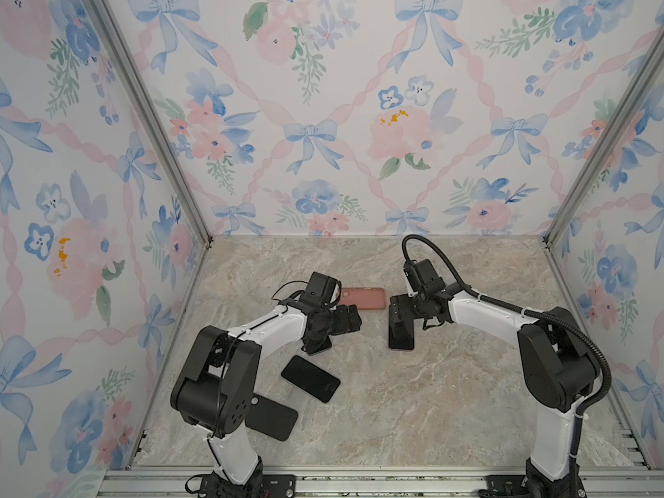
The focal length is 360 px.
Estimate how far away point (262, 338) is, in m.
0.544
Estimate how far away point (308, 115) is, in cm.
94.1
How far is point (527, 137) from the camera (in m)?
0.990
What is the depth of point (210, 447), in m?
0.549
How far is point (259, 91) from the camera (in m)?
0.899
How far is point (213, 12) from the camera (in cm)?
77.3
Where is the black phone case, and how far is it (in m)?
(276, 420), 0.861 m
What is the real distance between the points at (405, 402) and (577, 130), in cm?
85.0
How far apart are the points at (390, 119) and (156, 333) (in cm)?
85.5
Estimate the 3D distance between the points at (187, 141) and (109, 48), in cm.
25.6
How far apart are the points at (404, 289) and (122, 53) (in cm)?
90.3
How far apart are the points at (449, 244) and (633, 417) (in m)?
0.680
